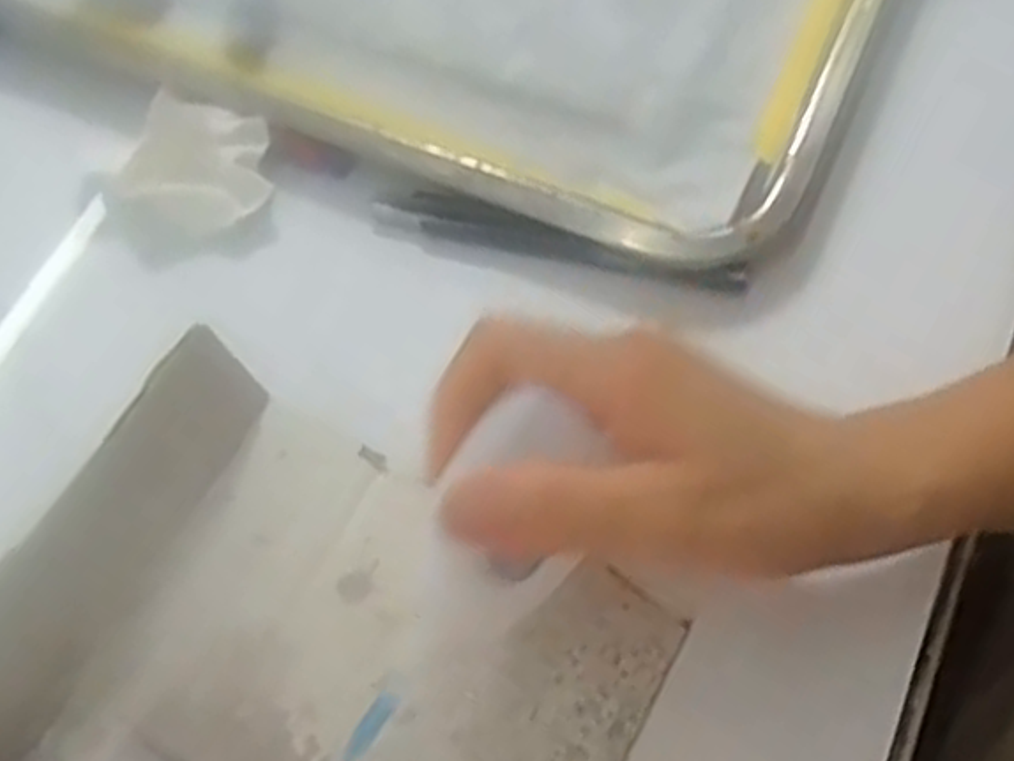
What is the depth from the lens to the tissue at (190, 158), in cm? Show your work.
Edges: (140, 133), (270, 201)
True size parallel to the image plane ≈ 5.2 cm
Size in the image = √((270 − 140)² + (201 − 133)²) = 147 px
Focal length ≈ 1230 px
Depth = focal length × true size / size in the image = 1230 × 5.2 / 147 = 43.5 cm
